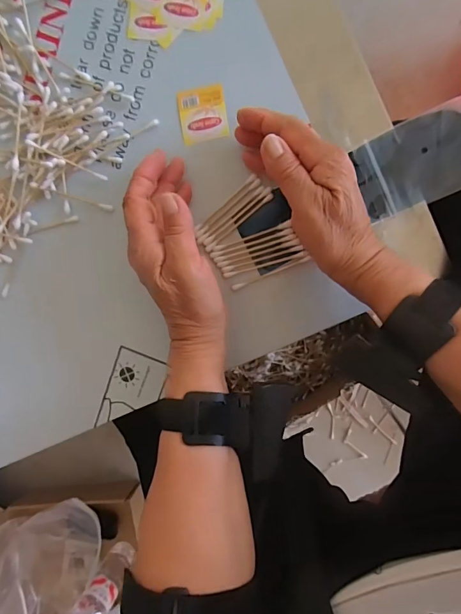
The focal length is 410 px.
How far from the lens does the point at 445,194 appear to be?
0.32 m

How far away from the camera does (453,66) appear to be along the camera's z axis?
717 mm

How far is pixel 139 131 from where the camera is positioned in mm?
350

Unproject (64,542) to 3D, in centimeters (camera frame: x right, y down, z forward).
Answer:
(-34.1, 48.2, 83.3)

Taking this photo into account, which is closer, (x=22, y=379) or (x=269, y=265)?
(x=269, y=265)

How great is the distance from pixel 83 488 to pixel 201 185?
0.83 m

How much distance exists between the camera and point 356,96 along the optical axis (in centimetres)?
32.5

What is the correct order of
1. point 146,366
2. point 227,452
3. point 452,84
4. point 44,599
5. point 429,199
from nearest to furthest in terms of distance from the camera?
point 227,452
point 429,199
point 146,366
point 452,84
point 44,599

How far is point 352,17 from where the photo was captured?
763 mm

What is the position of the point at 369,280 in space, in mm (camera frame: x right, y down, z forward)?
(92, -17, 268)

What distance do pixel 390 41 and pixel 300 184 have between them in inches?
27.12

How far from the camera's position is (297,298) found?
34.6 cm

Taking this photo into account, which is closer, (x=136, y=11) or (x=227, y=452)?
(x=227, y=452)

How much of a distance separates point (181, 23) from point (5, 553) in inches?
37.80

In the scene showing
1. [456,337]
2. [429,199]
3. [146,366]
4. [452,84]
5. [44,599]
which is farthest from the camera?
[44,599]

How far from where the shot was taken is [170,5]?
33.6 cm

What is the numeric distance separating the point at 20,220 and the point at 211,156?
0.582 ft

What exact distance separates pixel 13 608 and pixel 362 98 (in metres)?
1.07

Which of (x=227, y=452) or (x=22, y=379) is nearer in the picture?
(x=227, y=452)

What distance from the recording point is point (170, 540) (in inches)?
9.53

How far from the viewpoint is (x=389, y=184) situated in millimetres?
326

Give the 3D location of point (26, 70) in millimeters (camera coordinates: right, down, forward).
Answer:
(-177, -205, 352)

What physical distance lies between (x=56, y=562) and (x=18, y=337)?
697 mm
